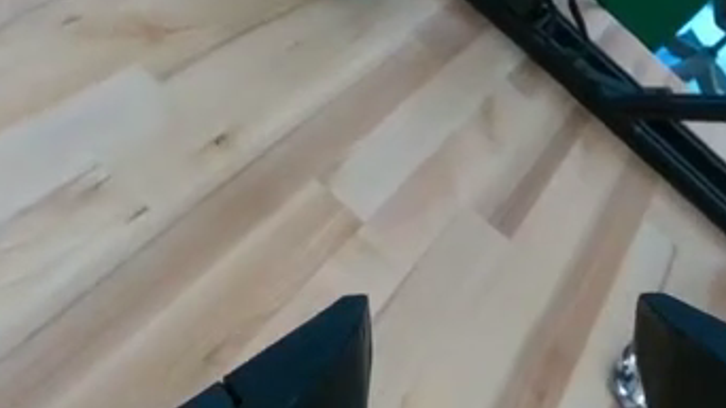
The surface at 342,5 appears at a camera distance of 58 cm.
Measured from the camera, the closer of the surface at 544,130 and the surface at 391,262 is the surface at 391,262.
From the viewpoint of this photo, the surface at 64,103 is 42 cm away.
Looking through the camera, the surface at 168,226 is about 40 cm away.
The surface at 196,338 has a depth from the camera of 37 cm.
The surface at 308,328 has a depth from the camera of 9 cm.
